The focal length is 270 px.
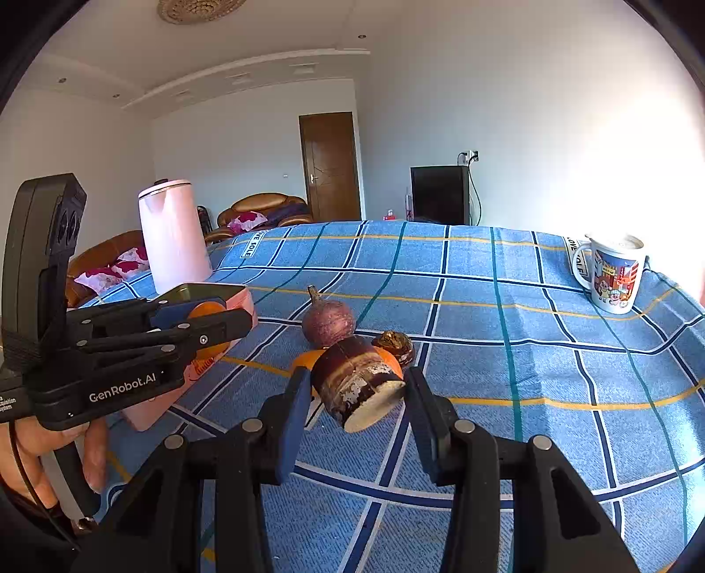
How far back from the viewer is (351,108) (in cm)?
366.8

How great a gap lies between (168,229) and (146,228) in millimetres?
56

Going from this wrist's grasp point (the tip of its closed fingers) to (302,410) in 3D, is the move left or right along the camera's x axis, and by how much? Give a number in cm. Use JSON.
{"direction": "left", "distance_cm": 2.1}

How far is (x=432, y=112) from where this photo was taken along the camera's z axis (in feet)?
5.713

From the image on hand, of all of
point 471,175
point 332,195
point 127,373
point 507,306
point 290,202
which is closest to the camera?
point 127,373

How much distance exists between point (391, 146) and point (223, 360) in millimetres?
3164

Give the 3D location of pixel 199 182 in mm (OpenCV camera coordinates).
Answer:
(-2540, -1972, 3538)

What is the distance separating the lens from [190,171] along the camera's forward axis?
3.421 meters

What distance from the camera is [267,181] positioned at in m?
3.851

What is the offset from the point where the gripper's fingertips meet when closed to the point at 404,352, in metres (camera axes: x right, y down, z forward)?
(0.038, 0.003, 0.085)

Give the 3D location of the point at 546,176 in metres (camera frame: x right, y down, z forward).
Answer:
(0.904, -0.607, 0.945)

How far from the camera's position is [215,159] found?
3.464 meters

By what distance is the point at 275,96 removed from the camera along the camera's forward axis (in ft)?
10.720

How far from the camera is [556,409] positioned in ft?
0.474

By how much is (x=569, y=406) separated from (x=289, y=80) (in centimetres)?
488.1

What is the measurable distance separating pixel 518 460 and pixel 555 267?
0.393 m

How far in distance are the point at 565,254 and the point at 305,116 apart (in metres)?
4.540

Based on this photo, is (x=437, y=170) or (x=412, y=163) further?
(x=412, y=163)

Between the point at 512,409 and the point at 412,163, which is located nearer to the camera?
the point at 512,409

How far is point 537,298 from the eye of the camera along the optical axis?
299 mm

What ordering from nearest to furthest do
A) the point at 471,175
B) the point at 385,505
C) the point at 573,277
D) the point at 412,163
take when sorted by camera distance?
the point at 385,505 → the point at 573,277 → the point at 471,175 → the point at 412,163

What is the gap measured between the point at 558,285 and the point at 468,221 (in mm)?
1338

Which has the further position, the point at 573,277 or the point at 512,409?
the point at 573,277

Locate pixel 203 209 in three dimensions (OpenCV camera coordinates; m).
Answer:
(-2.387, -1.485, 3.581)

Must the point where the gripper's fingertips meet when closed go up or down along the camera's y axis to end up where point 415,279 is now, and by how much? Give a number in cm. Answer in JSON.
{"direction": "up", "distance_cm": 7.1}

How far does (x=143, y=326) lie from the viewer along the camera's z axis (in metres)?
0.144

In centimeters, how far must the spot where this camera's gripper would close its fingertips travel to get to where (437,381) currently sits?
9.7
